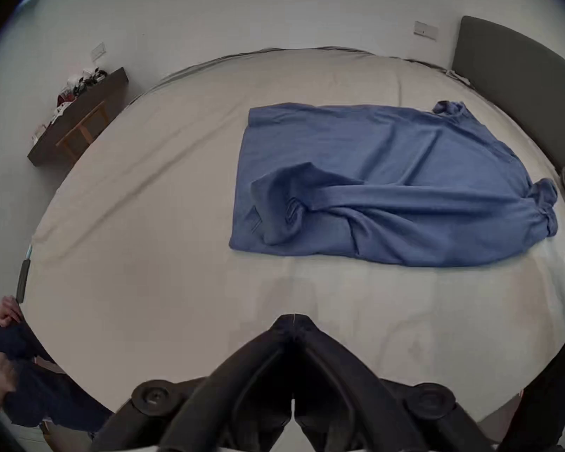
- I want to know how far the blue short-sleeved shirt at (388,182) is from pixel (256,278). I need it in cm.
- 20.2 cm.
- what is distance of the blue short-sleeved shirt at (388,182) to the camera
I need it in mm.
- 234 mm.
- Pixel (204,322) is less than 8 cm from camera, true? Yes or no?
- No.
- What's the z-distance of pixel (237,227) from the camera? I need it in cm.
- 22.3 cm.
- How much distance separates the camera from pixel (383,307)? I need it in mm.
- 158 mm.
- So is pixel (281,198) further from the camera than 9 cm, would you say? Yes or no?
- Yes.
